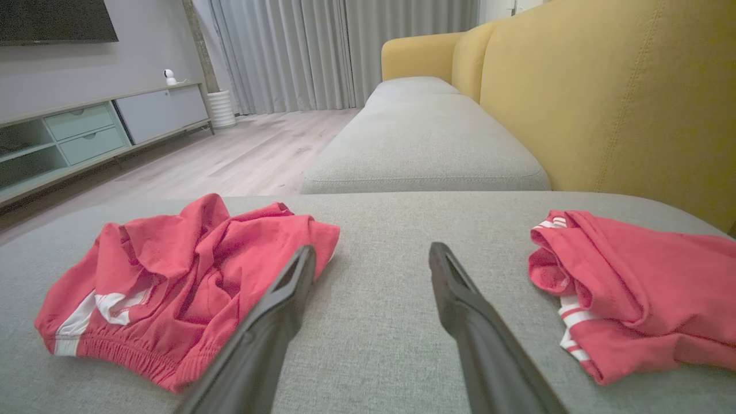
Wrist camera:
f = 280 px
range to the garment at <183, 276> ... 23 centimetres
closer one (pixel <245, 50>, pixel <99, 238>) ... Pixel <99, 238>
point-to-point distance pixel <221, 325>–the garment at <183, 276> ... 6 centimetres
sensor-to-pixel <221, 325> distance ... 19 centimetres
